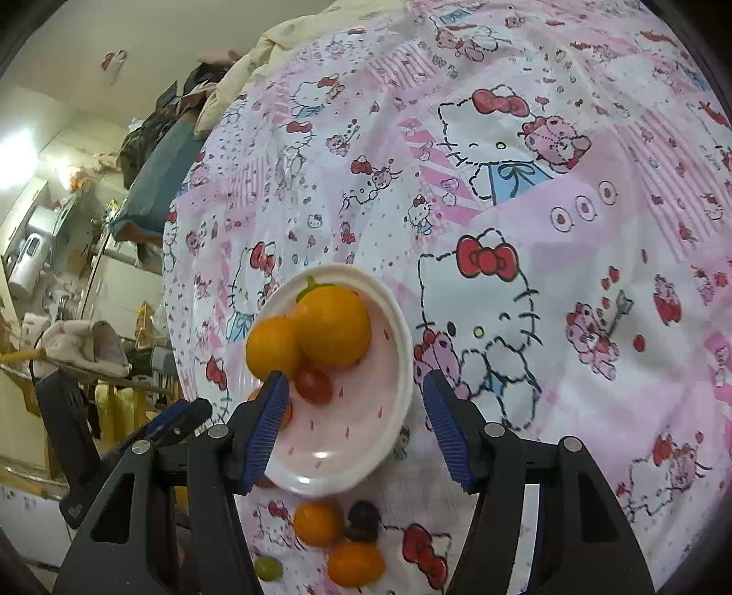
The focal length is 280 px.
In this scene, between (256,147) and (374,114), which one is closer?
(374,114)

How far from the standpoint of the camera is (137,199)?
15.92 inches

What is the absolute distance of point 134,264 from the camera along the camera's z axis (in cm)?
201.8

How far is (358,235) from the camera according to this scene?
257mm

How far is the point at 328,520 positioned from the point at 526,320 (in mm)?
202

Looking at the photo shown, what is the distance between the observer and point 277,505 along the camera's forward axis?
0.227 m

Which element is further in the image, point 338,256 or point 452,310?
point 338,256

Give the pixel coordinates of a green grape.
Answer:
[268,569]

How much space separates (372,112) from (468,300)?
247mm

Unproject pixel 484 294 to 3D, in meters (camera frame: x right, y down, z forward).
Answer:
(0.081, -0.006, 0.164)

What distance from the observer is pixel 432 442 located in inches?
6.47

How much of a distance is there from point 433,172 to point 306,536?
0.321 meters

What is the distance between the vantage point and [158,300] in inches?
84.78

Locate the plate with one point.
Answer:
[348, 435]

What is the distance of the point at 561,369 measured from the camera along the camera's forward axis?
0.436ft

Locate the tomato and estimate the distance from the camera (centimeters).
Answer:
[314, 386], 22.3 centimeters

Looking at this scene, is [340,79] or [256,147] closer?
[340,79]

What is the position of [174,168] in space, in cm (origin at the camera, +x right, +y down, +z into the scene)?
(-42.4, -32.1, 50.5)

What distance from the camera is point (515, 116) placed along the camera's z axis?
0.170 m

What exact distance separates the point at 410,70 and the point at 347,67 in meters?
0.189
